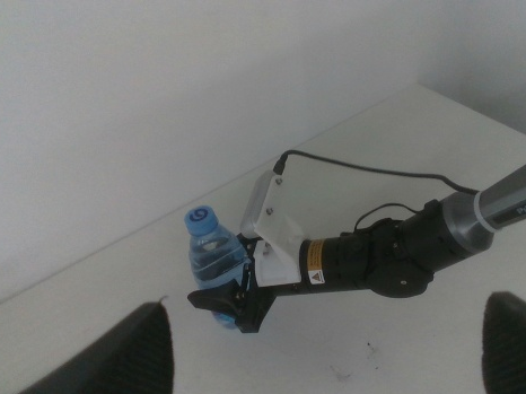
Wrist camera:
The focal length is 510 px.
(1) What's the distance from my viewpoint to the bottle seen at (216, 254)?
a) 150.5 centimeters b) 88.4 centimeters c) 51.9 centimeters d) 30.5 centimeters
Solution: c) 51.9 centimeters
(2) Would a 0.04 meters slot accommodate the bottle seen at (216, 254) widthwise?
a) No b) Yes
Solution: a) No
